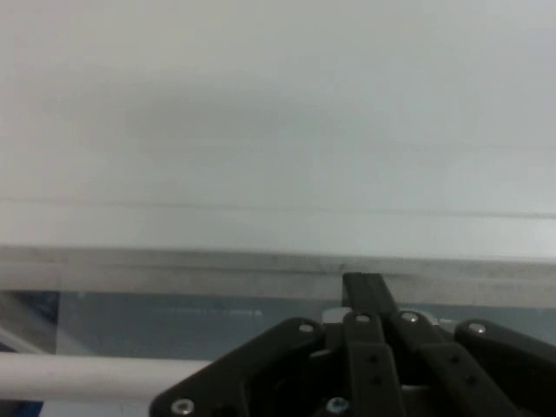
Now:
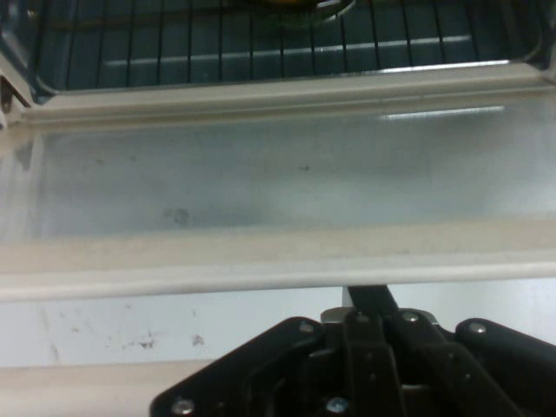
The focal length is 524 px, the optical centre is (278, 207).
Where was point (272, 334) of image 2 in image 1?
on the gripper
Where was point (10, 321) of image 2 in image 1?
out of view
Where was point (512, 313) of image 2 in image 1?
out of view
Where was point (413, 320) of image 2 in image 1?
on the gripper
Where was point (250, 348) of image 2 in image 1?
on the gripper
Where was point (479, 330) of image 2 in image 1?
on the gripper
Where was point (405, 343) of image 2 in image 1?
on the gripper
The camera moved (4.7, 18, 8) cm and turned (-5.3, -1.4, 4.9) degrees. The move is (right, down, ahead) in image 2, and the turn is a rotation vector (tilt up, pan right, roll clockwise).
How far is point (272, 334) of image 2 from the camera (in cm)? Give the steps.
In image 1: it moves with the camera, so can't triangulate
Depth by eye ≈ 12.9 cm
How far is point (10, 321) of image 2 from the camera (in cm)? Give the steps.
In image 1: out of view, so can't triangulate
Depth by eye ≈ 37.8 cm
